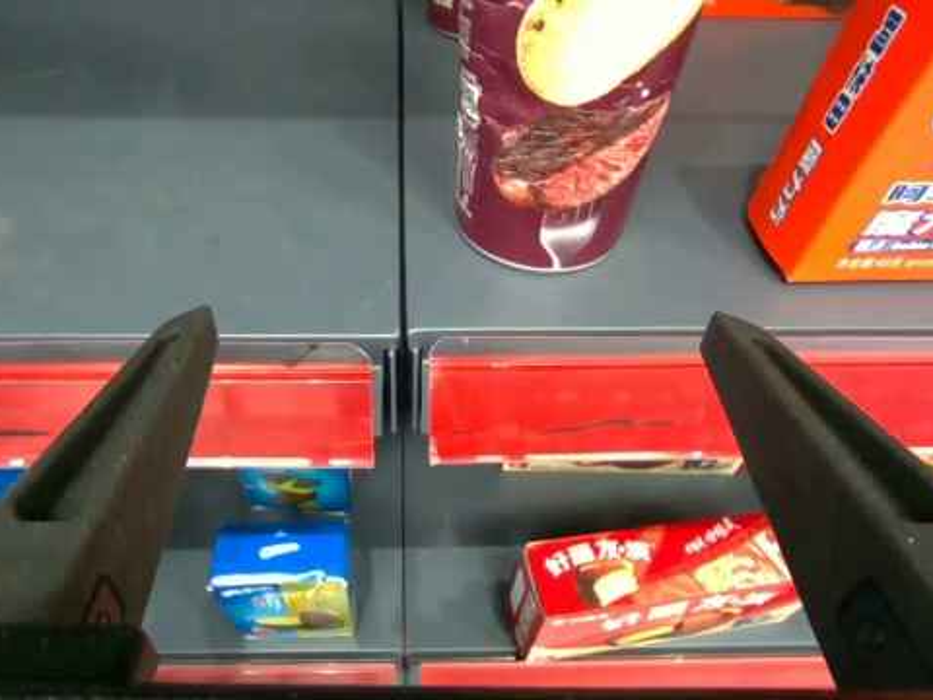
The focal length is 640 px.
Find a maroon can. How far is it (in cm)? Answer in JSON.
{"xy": [570, 61], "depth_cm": 17.7}
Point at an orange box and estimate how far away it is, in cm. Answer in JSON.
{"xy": [898, 195], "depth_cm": 20.2}
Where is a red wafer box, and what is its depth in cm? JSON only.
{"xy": [622, 590], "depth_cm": 46.0}
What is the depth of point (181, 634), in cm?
54.0
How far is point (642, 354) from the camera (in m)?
0.215
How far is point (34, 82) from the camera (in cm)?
31.7
